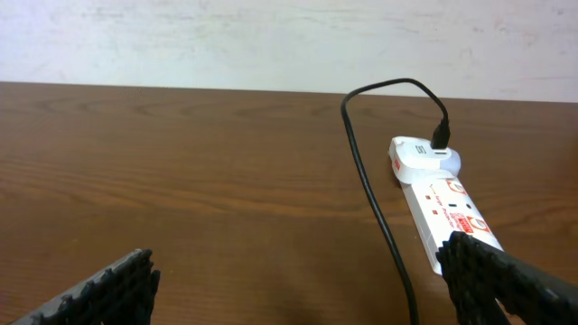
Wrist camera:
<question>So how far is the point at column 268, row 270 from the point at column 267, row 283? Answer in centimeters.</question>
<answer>1.4cm</answer>
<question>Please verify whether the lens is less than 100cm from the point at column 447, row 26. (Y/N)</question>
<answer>Y</answer>
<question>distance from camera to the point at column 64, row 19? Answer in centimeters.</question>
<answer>55.1cm</answer>
